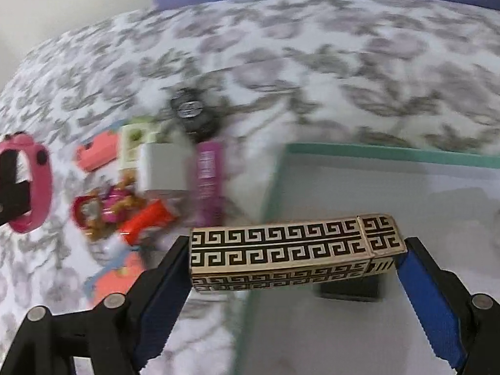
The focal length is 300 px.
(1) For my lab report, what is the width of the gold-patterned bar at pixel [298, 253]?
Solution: Approximately 2.3 centimetres.
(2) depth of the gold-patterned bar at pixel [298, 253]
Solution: Approximately 9.8 centimetres.
